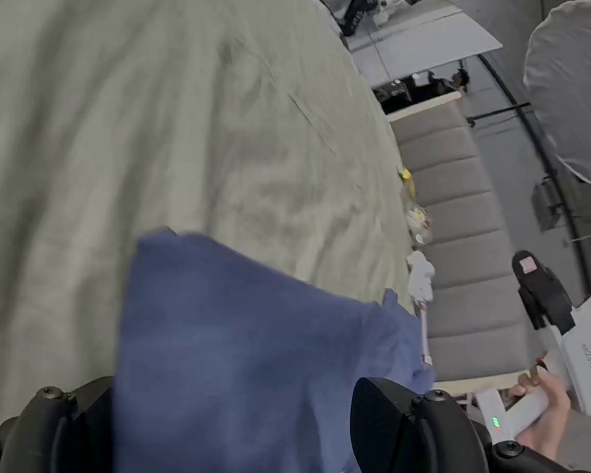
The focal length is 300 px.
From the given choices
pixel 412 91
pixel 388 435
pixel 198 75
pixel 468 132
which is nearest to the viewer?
pixel 388 435

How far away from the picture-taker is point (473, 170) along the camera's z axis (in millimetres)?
1028

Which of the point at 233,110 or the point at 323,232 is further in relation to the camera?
the point at 323,232

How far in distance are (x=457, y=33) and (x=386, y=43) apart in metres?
0.854

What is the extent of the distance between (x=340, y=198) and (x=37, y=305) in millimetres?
315

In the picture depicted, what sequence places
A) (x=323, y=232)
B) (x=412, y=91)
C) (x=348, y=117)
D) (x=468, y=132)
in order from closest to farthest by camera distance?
1. (x=323, y=232)
2. (x=348, y=117)
3. (x=468, y=132)
4. (x=412, y=91)

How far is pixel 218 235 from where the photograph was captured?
0.145 metres

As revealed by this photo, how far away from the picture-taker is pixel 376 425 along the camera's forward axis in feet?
0.295

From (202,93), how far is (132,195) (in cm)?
8.7

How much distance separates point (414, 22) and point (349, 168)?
3.720 meters

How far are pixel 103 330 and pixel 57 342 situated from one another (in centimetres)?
1.8

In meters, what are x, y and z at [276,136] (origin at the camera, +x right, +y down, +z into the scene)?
(-0.013, -0.080, 0.230)

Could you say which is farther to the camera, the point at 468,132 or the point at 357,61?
the point at 357,61

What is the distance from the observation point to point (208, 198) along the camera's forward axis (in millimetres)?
145

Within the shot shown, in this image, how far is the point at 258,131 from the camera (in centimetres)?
20.6

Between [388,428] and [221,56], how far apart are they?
0.235 meters

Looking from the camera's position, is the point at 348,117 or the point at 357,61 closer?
the point at 348,117

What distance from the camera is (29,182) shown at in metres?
0.067

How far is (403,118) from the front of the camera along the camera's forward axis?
1275 mm

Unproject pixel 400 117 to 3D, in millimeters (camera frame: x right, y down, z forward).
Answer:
(508, -556, 1289)

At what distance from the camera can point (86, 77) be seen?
0.293 ft

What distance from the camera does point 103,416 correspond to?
0.071m

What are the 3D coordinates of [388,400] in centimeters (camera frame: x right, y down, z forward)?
(3.3, 5.4, 8.7)
